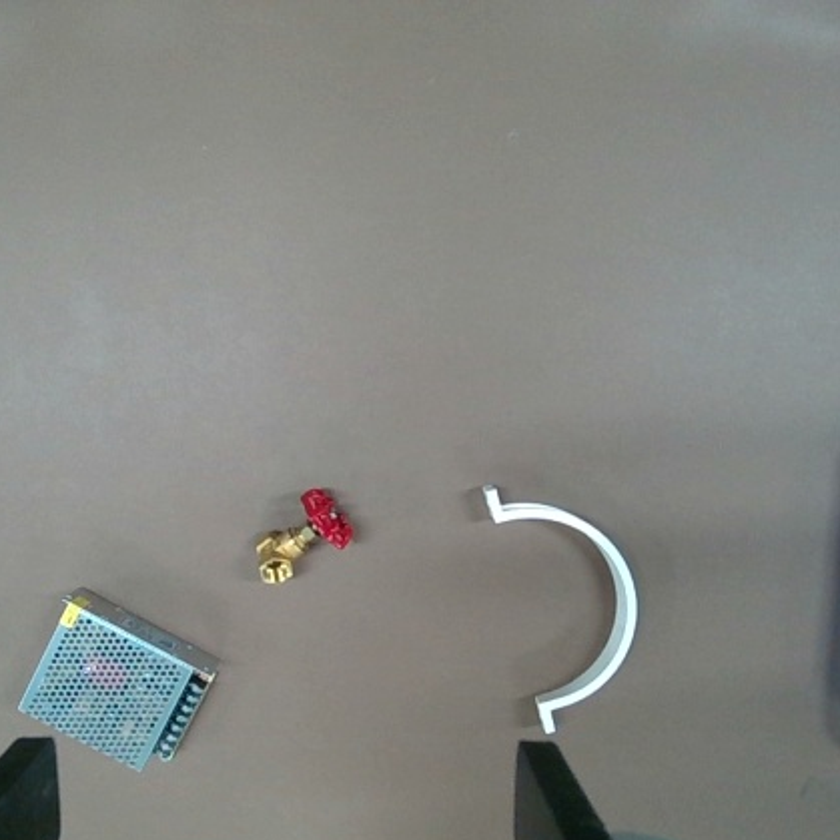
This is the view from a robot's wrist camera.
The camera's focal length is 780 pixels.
Operator: Under 300 mm from my fingertips to the red-handled brass valve at (281,550)? Return JSON.
Robot: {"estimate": false}
